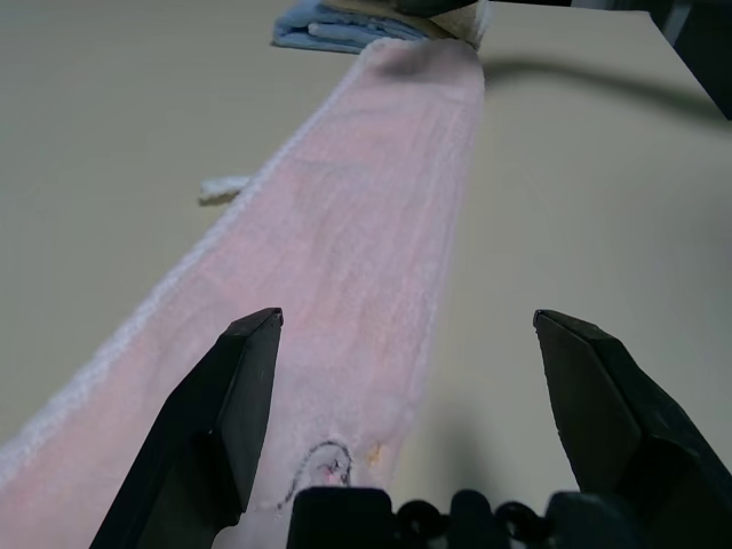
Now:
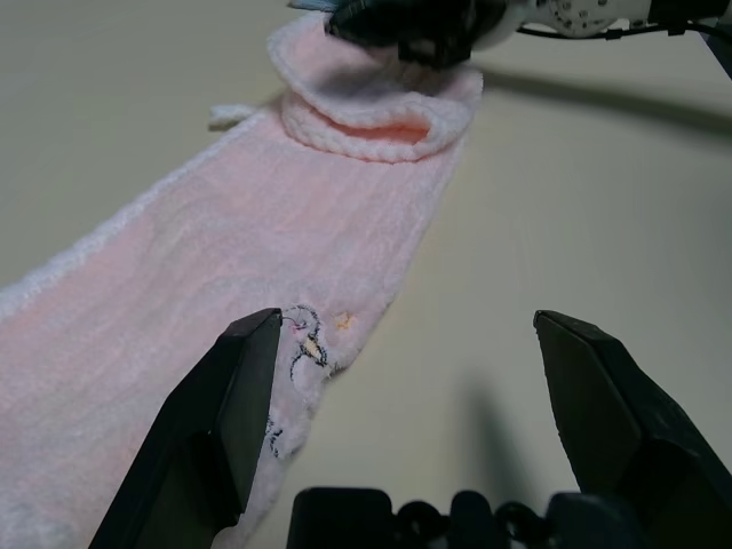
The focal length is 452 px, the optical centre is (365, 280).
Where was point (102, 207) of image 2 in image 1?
[99, 315]
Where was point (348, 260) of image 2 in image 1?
[368, 367]
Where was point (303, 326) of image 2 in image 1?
[332, 462]
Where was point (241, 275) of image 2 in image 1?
hidden
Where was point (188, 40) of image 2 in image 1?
[169, 97]
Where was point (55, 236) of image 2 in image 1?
[53, 357]
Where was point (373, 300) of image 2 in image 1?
[400, 413]
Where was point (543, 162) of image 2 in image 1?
[551, 214]
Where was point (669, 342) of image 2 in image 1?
[713, 428]
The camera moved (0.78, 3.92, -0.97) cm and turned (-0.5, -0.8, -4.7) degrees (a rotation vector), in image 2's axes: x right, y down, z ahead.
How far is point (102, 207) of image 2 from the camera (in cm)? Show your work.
Match in image 1: (99, 315)
Lens distortion: small
Without the rotation = (99, 315) rotated by (0.5, 0.8, 4.7) degrees = (106, 289)
Shift in y = 289 - 207 = 82 px
Pixels from centre = 289 - 280 = 9 px
Depth = (focal length × move down - pixels from centre × move ahead) / shift = (452 × 3.92 - 9 × (-0.97)) / 82 = (1771.84 - (-8.73)) / 82 = 1780.57 / 82 = 21.7 cm
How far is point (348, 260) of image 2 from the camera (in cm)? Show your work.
Match in image 1: (368, 367)
Lens distortion: small
Without the rotation = (368, 367) rotated by (0.5, 0.8, 4.7) degrees = (367, 363)
Shift in y = 363 - 260 = 103 px
Pixels from centre = 363 - 280 = 83 px
Depth = (focal length × move down - pixels from centre × move ahead) / shift = (452 × 3.92 - 83 × (-0.97)) / 103 = (1771.84 - (-80.51)) / 103 = 1852.35 / 103 = 18.0 cm
